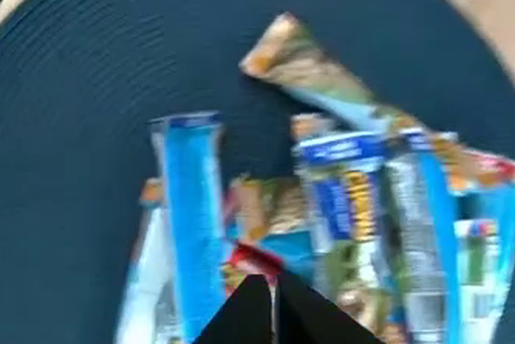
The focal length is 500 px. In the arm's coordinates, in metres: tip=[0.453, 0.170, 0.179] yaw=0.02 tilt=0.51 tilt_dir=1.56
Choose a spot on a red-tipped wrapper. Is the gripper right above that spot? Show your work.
Red-tipped wrapper: pixel (251, 259)
Spot straight below the gripper: (233, 288)
Offset right in the picture ~ 0.008 m
Offset up in the picture ~ 0.015 m
Picture right, in the arm's axes = (cos(yaw), sin(yaw)) = (cos(0.02), sin(0.02)) = (1.000, 0.020)
Picture up, in the arm's axes = (-sin(yaw), cos(yaw)) = (-0.020, 1.000)
Move = offset right * picture right + offset up * picture up = 0.008 * (1.000, 0.020) + 0.015 * (-0.020, 1.000) = (0.008, 0.015) m
Target = tip + move = (0.453, 0.170) + (0.008, 0.015) = (0.461, 0.185) m
Distance to move = sqrt(0.008**2 + 0.015**2) = 0.017 m
Lined up (within 0.02 m)? 0.017 < 0.02, so yes
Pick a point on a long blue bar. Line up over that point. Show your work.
Long blue bar: pixel (187, 222)
Spot straight below the gripper: (233, 288)
Offset right in the picture ~ -0.025 m
Offset up in the picture ~ 0.035 m
Picture right, in the arm's axes = (cos(yaw), sin(yaw)) = (cos(0.02), sin(0.02)) = (1.000, 0.020)
Picture up, in the arm's axes = (-sin(yaw), cos(yaw)) = (-0.020, 1.000)
Move = offset right * picture right + offset up * picture up = -0.025 * (1.000, 0.020) + 0.035 * (-0.020, 1.000) = (-0.026, 0.035) m
Target = tip + move = (0.453, 0.170) + (-0.026, 0.035) = (0.427, 0.205) m
Distance to move = sqrt((-0.026)**2 + 0.035**2) = 0.044 m
Already lined up (within 0.02 m)? 0.044 >= 0.02, so no
